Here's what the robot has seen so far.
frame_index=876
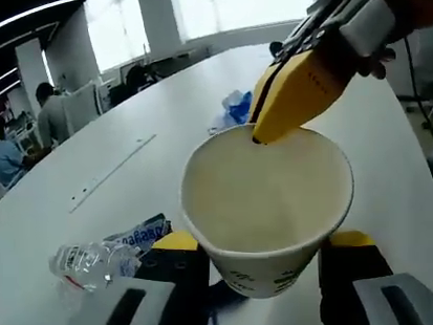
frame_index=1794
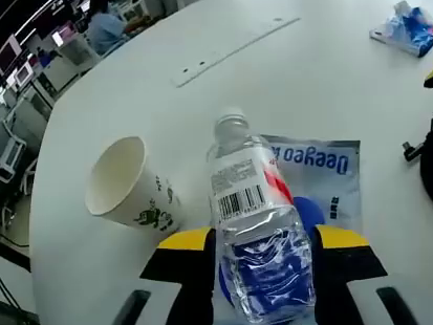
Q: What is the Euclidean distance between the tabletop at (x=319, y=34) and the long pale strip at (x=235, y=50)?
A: 15.5 centimeters.
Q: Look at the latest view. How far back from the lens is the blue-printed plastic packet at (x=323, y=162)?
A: 17.1 centimeters.
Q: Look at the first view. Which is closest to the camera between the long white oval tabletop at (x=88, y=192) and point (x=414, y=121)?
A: The long white oval tabletop at (x=88, y=192).
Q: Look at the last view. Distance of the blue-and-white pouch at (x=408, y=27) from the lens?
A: 20.1 centimeters.
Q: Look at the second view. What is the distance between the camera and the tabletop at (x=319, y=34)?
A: 30.7 centimeters.
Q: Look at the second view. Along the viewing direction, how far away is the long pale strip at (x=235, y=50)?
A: 36.5 centimeters.
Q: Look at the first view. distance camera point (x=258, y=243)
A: 12.3 centimeters.
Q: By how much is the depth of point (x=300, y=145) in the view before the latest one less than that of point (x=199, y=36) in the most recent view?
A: 36.8 centimeters.
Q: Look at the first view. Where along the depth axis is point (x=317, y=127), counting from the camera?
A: 37.5 centimeters.
